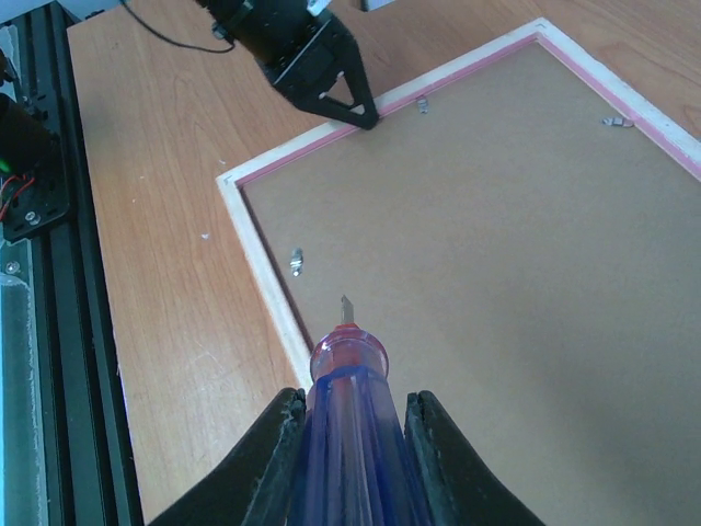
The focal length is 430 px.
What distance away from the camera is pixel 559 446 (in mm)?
258

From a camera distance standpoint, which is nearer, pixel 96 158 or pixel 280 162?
pixel 280 162

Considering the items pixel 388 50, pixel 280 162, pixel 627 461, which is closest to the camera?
pixel 627 461

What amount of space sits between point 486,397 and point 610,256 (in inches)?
5.31

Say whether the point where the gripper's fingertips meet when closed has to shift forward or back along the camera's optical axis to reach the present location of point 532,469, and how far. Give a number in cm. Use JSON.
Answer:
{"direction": "forward", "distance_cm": 15.9}

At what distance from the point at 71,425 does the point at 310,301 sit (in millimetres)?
203

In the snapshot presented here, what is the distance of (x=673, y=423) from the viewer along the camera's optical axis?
0.25 m

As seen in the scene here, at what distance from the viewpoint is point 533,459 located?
25.7cm

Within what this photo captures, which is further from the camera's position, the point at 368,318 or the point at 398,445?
the point at 368,318

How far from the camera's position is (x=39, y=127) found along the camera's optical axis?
0.43 m

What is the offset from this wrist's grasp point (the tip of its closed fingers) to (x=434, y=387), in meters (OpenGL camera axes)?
(0.055, -0.052, -0.190)

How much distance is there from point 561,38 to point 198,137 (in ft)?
1.19

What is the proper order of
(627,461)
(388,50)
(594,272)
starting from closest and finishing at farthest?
(627,461) → (594,272) → (388,50)

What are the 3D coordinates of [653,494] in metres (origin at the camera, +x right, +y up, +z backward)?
(0.170, -0.131, -0.238)

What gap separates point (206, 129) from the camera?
43.5 centimetres

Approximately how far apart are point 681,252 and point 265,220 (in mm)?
314

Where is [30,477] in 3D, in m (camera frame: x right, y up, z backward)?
(-0.232, -0.157, -0.307)

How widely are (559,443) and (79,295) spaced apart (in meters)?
0.39

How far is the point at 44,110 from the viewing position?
19.06 inches

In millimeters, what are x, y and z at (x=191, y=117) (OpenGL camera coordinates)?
(-167, 150, -448)

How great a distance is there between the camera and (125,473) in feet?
0.98

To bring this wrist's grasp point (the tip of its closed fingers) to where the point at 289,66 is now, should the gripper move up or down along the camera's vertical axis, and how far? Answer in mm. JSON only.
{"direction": "up", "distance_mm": 168}

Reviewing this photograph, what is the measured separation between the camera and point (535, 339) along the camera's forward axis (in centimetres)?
28.7

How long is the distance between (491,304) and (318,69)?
0.681 feet

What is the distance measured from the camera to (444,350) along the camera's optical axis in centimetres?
29.5

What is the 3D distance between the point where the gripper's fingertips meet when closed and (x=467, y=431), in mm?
204
